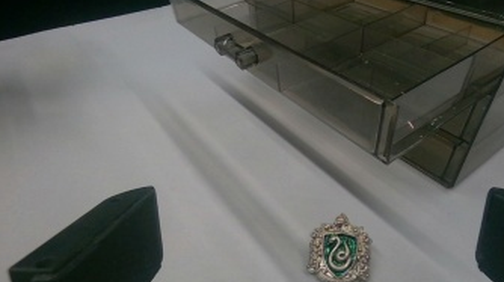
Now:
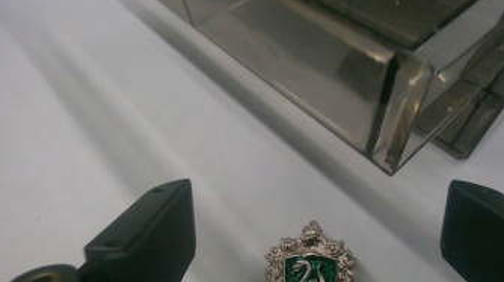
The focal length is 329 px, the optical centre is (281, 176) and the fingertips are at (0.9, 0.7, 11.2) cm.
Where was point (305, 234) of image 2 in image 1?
[337, 220]
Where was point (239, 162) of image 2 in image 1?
[292, 181]
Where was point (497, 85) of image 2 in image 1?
[465, 134]
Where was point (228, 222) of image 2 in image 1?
[284, 217]
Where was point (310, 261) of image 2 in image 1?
[339, 237]
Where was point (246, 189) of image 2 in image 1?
[297, 197]
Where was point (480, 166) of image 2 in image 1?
[465, 194]
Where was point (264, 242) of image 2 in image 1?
[308, 229]
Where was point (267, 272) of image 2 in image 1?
[311, 243]
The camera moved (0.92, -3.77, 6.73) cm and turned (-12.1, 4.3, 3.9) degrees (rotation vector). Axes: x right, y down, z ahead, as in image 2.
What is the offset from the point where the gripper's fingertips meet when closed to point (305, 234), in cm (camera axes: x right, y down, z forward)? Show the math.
Same point in image 1: (337, 220)
Lens distortion: small
With the camera's turn undone = (337, 220) rotated by (12.1, -4.3, -3.9) degrees = (312, 147)
Parallax in y = 147 - 234 = -87 px
Pixels from centre = 147 - 176 = -29 px
Depth = (focal length * move down - pixels from centre * move ahead) / parallax = (329 * (-3.77) - (-29) * 6.73) / (-87) = (-1240.33 - (-195.17)) / (-87) = -1045.16 / (-87) = 12.0 cm
Right of the camera = (x - centre x) * depth / focal length = (305 - 281) * 12.0 / 329 = 0.9 cm
Down from the camera = (y - centre y) * depth / focal length = (234 - 176) * 12.0 / 329 = 2.1 cm
Offset = (right, down, depth) - fingertips = (0.9, 2.1, 12.0) - (0.9, 0.7, 11.2) = (0.0, 1.4, 0.8) cm
Between the fingers? maybe
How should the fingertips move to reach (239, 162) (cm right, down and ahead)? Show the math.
Same point in image 1: (292, 181)
Lens distortion: small
With the camera's turn undone = (292, 181) rotated by (12.1, -4.3, -3.9) degrees = (265, 111)
Parallax in y = 111 - 162 = -51 px
Pixels from centre = 111 - 176 = -65 px
Depth = (focal length * move down - pixels from centre * move ahead) / parallax = (329 * (-3.77) - (-65) * 6.73) / (-51) = (-1240.33 - (-437.45)) / (-51) = -802.88 / (-51) = 15.7 cm
Right of the camera = (x - centre x) * depth / focal length = (239 - 281) * 15.7 / 329 = -2.0 cm
Down from the camera = (y - centre y) * depth / focal length = (162 - 176) * 15.7 / 329 = -0.7 cm
Offset = (right, down, depth) - fingertips = (-2.0, -0.7, 15.7) - (0.9, 0.7, 11.2) = (-2.9, -1.4, 4.5) cm
Between the fingers? no
